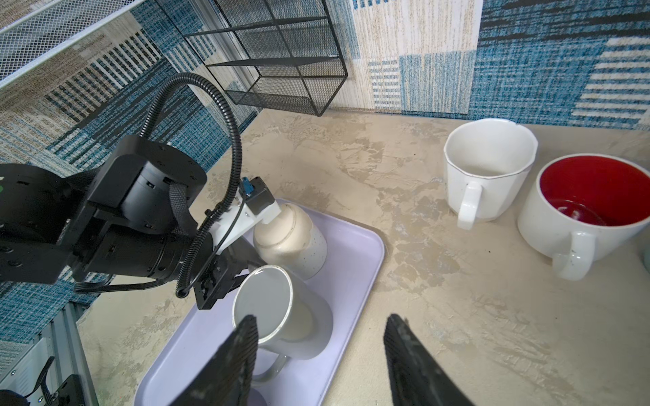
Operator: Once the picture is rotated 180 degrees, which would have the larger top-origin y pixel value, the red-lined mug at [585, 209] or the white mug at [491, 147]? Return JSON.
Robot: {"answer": "the white mug"}
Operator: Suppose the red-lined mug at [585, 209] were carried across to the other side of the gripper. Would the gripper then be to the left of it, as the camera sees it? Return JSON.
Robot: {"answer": "no"}
